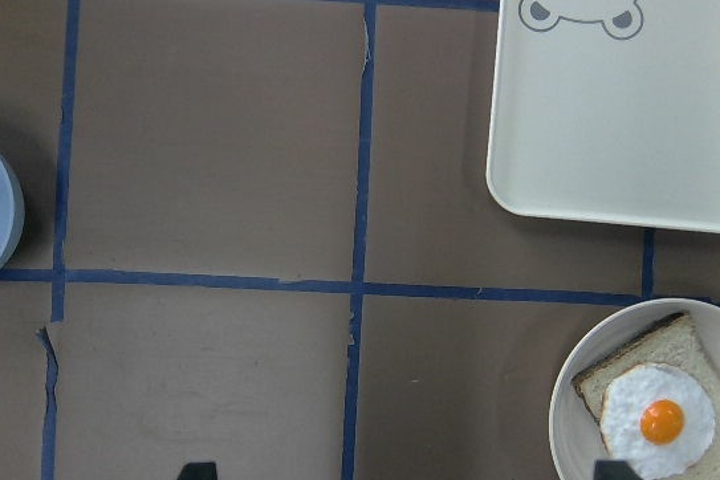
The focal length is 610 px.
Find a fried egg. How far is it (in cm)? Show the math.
Pixel: (657, 423)
Endpoints: (609, 387), (704, 452)
Apparent size = √((704 - 609)² + (452 - 387)²) = 115 px
Actual size ≈ 9.4 cm
Depth = focal length · actual size / apparent size = 610 · 9.4 / 115 = 49.9 cm
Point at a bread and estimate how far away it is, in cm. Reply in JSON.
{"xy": [671, 341], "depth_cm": 48.8}
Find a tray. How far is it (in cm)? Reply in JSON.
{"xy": [633, 114], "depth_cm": 50.8}
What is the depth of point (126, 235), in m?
0.494
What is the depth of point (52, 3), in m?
0.494
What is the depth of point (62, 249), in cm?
49.3
